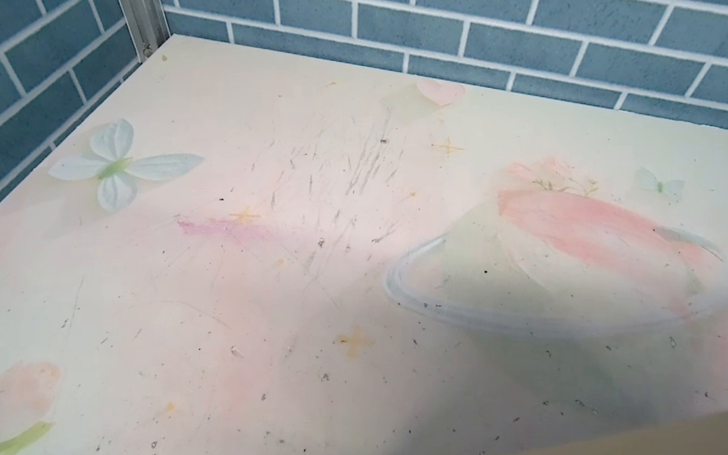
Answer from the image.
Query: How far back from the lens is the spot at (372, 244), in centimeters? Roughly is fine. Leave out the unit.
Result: 33
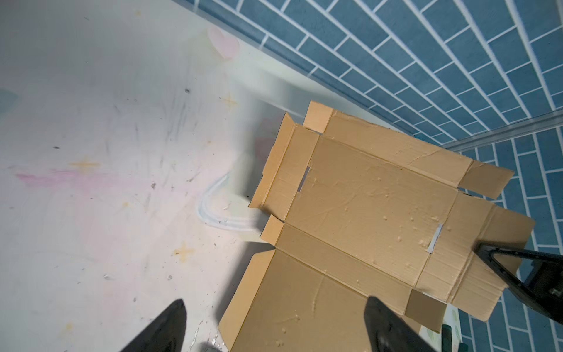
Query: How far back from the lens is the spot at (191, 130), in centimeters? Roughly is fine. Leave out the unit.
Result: 28
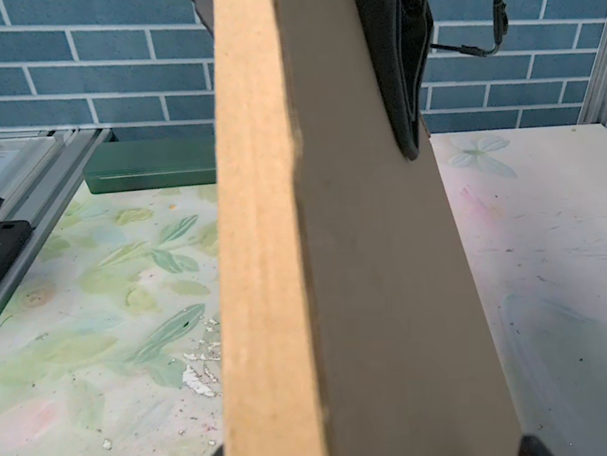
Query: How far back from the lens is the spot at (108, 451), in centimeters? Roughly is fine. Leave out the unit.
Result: 32
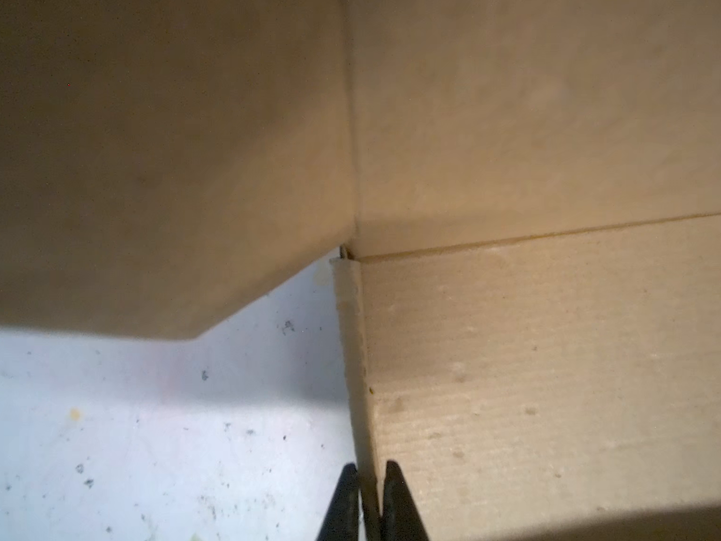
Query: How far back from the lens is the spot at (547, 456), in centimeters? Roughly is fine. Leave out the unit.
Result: 12
